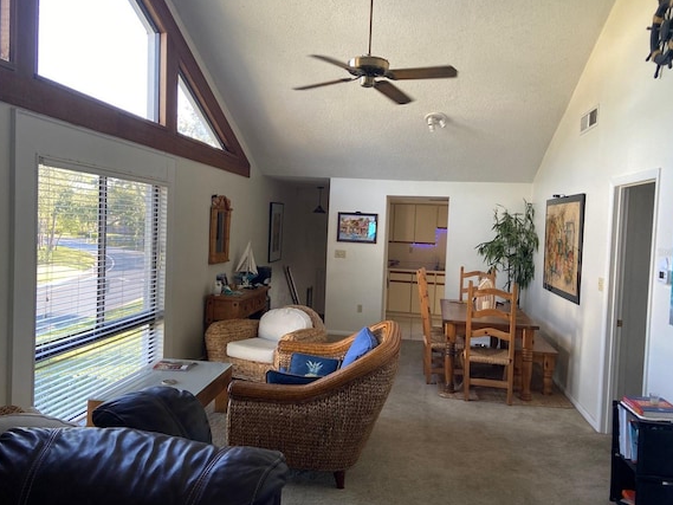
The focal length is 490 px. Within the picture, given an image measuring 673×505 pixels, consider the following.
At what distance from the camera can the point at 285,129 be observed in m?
5.93

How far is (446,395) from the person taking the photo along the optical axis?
4.67 metres

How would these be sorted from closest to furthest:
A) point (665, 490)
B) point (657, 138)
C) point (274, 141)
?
point (665, 490) → point (657, 138) → point (274, 141)

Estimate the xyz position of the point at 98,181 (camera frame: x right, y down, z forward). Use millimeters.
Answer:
(-1631, -487, 3350)

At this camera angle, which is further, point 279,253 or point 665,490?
point 279,253

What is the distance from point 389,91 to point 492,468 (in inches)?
103

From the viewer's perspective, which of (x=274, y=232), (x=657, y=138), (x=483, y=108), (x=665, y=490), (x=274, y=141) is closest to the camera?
(x=665, y=490)

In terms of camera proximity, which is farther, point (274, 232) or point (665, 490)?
point (274, 232)

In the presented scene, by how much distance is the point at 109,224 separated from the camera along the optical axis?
138 inches

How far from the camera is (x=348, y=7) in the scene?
13.6ft

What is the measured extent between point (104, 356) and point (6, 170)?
1563 millimetres

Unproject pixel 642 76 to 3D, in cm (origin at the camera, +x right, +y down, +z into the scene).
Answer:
(210, -121, 344)

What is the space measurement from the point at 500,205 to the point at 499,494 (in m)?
4.50

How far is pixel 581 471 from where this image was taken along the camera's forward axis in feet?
10.8

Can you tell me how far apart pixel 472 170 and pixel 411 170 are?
79 centimetres

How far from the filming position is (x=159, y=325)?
4.32 meters

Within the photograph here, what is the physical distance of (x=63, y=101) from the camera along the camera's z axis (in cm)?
293

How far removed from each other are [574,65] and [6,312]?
4.85 meters

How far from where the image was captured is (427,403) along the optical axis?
445 centimetres

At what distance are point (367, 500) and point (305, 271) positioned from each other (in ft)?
20.8

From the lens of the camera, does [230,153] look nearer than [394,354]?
No

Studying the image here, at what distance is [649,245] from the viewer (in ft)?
12.9

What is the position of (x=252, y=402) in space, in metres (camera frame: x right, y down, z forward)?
(-0.48, 0.86, 2.83)
